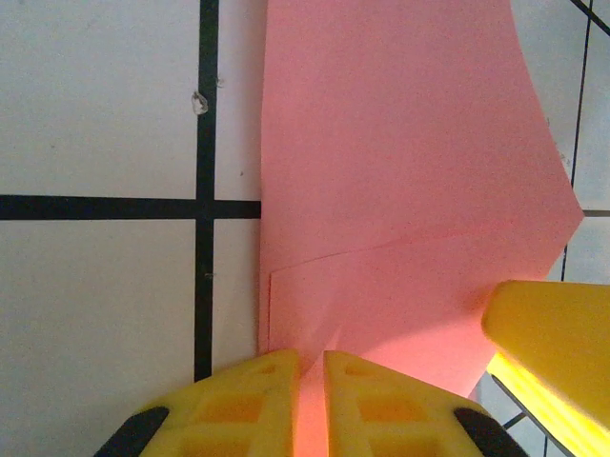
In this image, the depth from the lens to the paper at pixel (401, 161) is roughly 11 centimeters.
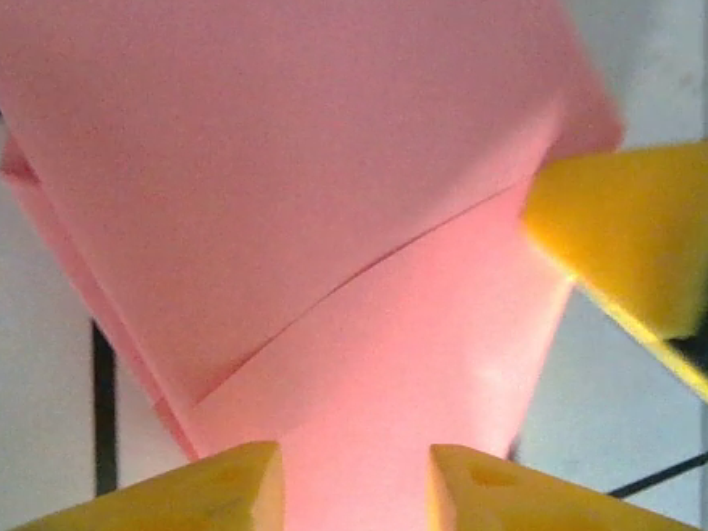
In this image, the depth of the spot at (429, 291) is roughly 12 centimeters.
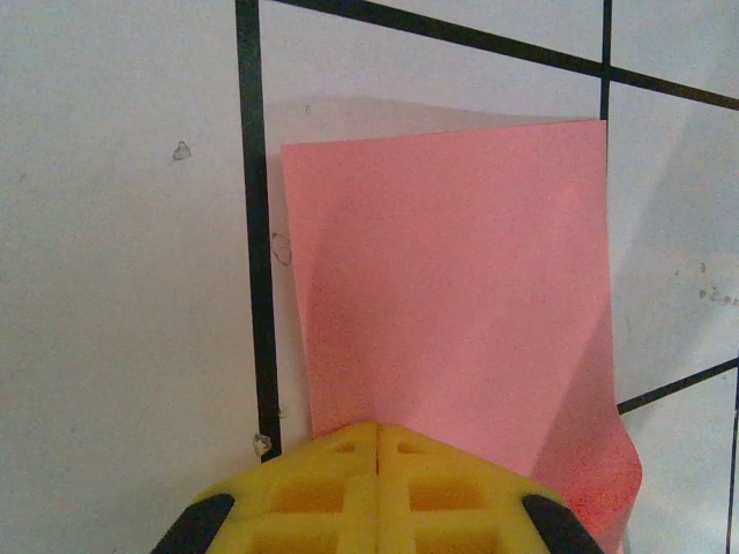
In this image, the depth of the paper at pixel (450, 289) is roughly 10 centimeters.
